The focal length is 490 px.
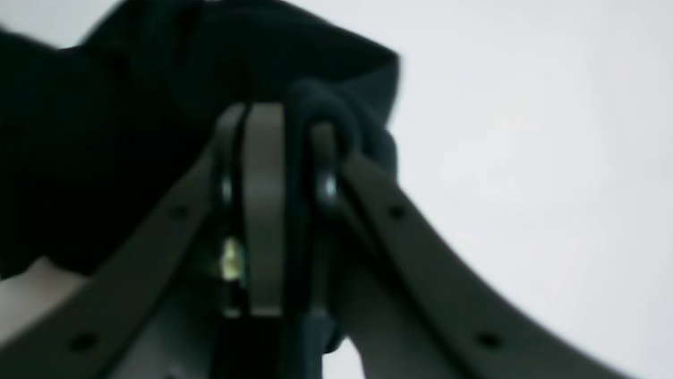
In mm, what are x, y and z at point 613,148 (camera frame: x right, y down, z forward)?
(182, -28, 343)

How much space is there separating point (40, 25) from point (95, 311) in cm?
48.5

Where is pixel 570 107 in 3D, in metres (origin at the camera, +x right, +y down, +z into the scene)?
(0.161, -0.057, 0.357)

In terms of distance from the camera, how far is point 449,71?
0.377 meters

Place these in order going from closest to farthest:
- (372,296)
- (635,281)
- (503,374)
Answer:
(503,374), (372,296), (635,281)

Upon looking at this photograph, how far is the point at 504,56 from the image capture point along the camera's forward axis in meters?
0.378

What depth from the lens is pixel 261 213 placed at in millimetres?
94

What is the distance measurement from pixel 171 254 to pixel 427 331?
0.038 m

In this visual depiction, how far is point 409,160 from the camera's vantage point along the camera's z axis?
0.350m

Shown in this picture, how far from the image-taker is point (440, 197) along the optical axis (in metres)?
0.339

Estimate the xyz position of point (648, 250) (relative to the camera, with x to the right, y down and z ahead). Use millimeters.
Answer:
(186, 36, 316)

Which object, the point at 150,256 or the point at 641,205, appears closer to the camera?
the point at 150,256

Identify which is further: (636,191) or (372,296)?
(636,191)

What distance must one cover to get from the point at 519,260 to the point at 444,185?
66 millimetres

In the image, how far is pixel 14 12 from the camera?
0.449 metres

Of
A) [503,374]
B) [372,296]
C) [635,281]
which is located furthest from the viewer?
[635,281]

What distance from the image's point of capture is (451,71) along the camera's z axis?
1.236ft

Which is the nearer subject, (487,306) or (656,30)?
(487,306)

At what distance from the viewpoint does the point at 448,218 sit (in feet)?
1.091

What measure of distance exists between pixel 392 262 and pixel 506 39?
35.5 cm

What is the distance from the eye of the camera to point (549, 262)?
0.317 m

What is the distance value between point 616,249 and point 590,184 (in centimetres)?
4.4

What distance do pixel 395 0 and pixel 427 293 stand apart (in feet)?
1.257
